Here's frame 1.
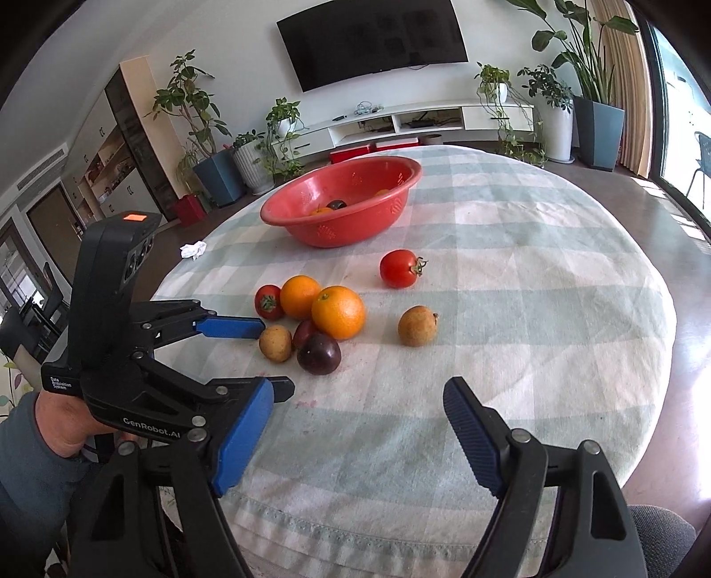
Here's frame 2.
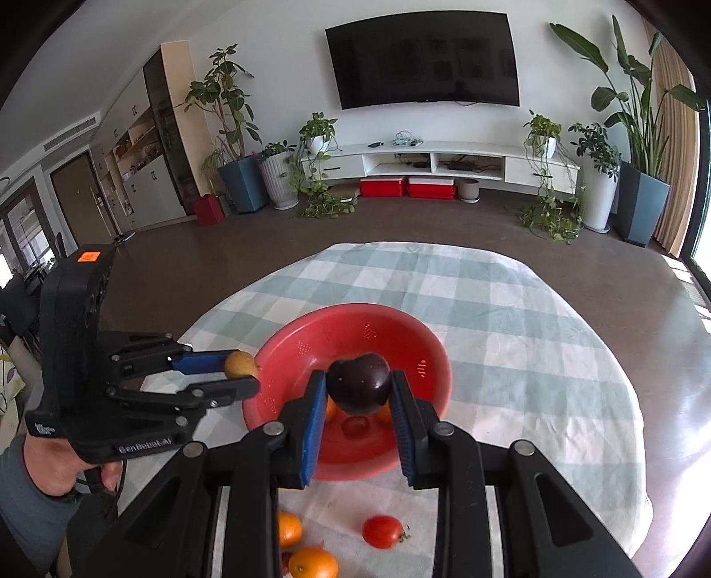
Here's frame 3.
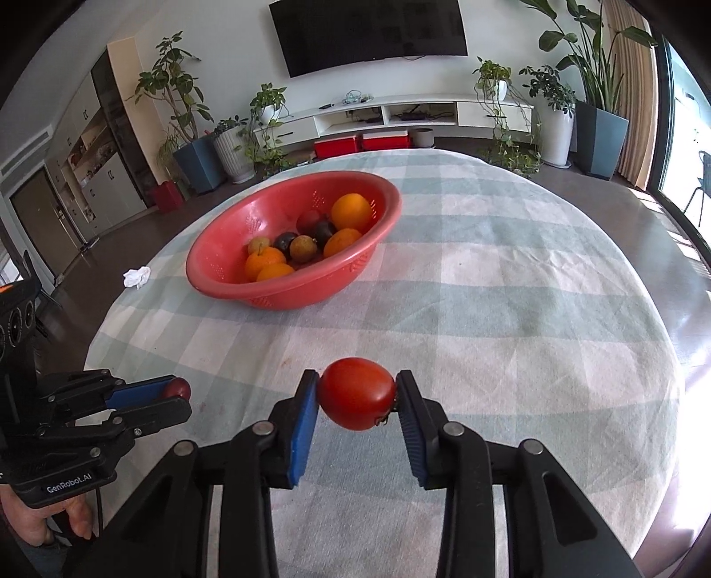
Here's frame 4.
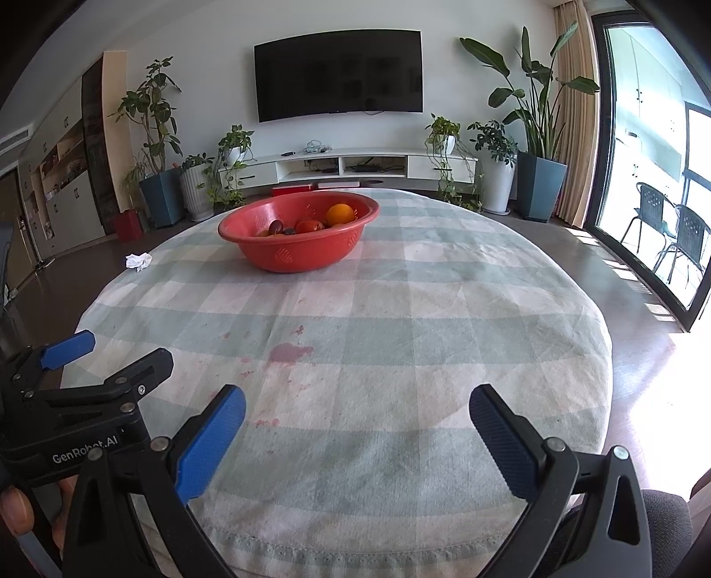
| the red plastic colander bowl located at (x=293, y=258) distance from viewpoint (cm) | 26.5 |
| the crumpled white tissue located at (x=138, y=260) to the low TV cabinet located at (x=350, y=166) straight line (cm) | 202.2 |
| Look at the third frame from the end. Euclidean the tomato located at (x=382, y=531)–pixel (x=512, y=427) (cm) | 15.9 |
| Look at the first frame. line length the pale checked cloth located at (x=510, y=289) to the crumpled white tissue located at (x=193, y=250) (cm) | 46.0 |
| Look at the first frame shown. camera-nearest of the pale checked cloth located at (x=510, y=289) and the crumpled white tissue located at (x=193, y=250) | pale checked cloth |
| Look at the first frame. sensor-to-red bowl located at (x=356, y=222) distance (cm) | 25.1 |
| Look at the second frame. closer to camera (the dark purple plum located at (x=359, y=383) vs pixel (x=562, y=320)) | dark purple plum located at (x=359, y=383) |
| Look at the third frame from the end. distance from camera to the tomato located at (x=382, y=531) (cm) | 15.6 |
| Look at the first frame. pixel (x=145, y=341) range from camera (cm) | 14.0 |
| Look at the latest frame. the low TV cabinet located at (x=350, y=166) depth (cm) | 201.3 |
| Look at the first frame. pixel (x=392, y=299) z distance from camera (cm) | 22.2 |
